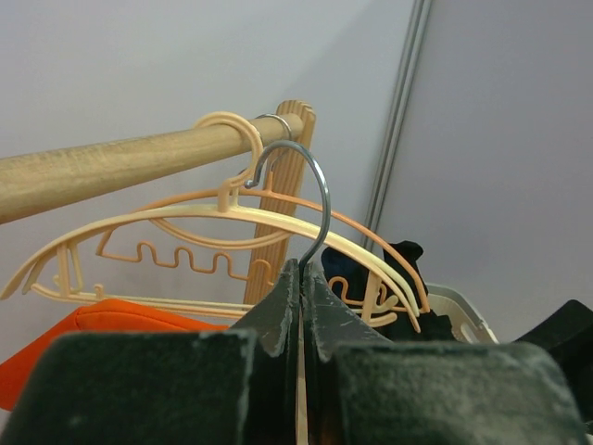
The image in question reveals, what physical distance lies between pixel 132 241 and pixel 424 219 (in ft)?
2.166

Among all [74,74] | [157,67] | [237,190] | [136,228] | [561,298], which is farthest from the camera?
[561,298]

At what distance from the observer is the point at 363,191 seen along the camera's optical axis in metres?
0.934

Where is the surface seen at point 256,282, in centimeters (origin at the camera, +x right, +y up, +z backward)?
(-6.4, -8.4, -51.3)

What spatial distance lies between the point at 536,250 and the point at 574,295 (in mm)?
106

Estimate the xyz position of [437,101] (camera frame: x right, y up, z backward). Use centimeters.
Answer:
(30.9, 27.5, -81.4)

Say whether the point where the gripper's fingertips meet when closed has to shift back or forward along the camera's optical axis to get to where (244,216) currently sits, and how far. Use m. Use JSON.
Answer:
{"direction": "forward", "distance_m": 0.182}

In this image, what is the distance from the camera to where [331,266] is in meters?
0.800

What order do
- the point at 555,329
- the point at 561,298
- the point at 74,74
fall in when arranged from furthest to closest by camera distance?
the point at 561,298
the point at 74,74
the point at 555,329

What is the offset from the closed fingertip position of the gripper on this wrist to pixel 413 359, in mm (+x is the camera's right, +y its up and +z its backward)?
(9, 7, 117)

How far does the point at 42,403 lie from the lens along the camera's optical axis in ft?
0.100

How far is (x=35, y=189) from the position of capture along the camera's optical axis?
0.161 meters

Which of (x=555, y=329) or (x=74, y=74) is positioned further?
(x=74, y=74)

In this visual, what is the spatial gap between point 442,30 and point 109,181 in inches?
32.06

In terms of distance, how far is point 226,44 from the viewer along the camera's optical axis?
1.704 feet

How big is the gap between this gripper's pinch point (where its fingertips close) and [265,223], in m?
0.185

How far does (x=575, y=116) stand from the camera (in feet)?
2.135

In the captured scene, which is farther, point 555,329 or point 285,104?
point 285,104

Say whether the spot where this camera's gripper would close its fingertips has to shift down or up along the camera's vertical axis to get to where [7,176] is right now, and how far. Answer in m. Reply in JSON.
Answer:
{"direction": "up", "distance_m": 0.039}

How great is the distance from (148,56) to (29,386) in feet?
1.659

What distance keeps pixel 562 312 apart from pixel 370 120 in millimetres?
667

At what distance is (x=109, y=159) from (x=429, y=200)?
2.608 feet

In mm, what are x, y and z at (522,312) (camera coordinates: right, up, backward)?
(477, -194, -775)

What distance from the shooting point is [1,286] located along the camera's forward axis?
43.8cm

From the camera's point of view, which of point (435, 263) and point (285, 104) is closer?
point (285, 104)

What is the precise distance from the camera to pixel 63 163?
0.174 m

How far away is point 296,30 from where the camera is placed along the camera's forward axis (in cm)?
59.6
